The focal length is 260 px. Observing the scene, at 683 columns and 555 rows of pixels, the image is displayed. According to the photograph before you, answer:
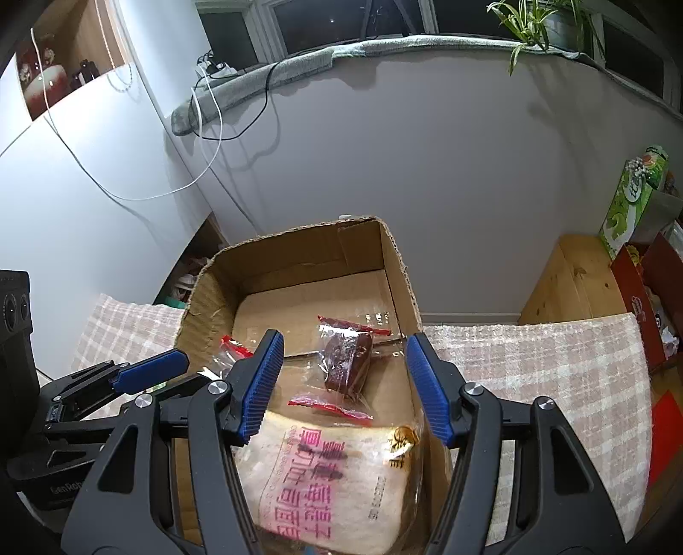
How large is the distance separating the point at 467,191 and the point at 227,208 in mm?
607

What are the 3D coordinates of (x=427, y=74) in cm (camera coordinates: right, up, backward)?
(13.9, 32.5, -33.3)

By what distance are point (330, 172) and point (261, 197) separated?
0.652ft

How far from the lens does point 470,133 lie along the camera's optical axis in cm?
39.4

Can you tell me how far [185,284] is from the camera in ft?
2.25

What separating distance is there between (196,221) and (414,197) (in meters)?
0.56

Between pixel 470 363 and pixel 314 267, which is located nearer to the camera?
pixel 470 363

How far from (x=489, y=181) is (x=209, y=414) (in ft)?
1.85

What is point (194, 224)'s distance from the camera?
2.062 ft

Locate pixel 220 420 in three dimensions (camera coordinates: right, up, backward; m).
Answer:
(-0.037, -0.045, -0.063)

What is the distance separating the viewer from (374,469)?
0.10m

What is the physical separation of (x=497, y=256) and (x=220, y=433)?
697 millimetres

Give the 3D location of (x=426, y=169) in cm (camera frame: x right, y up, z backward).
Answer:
(16.4, 19.8, -47.4)

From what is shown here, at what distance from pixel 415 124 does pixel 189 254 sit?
2.362 feet

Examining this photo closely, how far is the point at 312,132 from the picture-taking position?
0.47 m

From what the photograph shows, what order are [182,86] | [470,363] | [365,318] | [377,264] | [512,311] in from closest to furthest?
[470,363] < [365,318] < [377,264] < [182,86] < [512,311]

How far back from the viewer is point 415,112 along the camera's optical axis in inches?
15.44

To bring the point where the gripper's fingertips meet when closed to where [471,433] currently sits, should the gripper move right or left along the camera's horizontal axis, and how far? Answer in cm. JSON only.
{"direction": "right", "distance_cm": 3.5}

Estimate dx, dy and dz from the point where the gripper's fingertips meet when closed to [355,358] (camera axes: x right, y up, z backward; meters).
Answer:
(0.007, -0.019, -0.029)

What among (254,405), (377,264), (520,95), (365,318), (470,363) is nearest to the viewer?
(254,405)

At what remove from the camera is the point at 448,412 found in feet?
0.23

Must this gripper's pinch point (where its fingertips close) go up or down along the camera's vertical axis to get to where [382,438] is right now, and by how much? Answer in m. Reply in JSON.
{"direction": "down", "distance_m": 0.048}

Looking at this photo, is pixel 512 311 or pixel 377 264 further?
pixel 512 311

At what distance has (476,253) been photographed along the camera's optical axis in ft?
1.99

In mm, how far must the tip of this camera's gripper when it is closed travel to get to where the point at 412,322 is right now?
45

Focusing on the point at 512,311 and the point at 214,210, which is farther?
the point at 512,311

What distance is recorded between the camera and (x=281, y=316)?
0.758 ft
